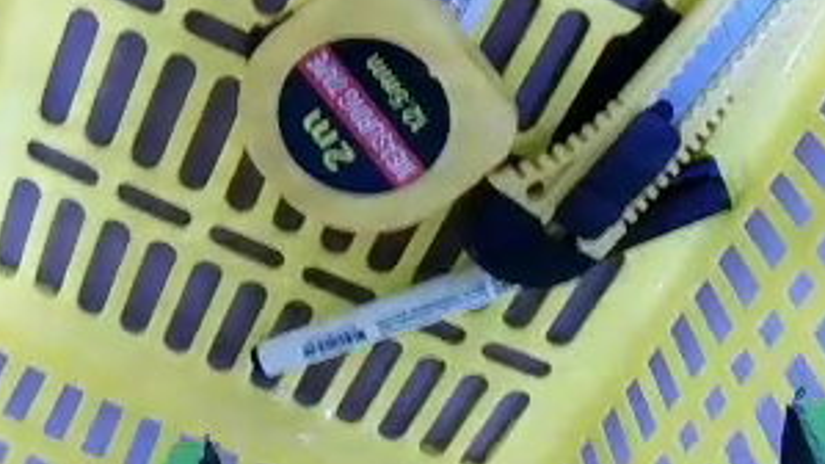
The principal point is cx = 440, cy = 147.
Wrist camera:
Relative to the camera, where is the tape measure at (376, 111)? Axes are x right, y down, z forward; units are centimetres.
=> (-1.4, -0.6, 22.6)
